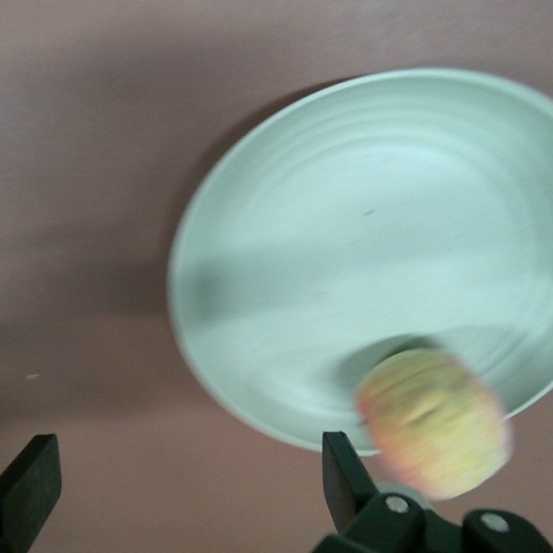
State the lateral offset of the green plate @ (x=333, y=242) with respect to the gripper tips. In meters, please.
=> 0.073 m right
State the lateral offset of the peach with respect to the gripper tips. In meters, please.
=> 0.121 m right
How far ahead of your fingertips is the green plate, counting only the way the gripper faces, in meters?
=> Approx. 0.088 m
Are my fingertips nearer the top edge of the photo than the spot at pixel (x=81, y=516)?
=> Yes
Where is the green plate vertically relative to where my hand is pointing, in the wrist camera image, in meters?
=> 0.070 m up
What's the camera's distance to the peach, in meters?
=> Approx. 0.227 m
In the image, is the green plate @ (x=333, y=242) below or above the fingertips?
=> Above
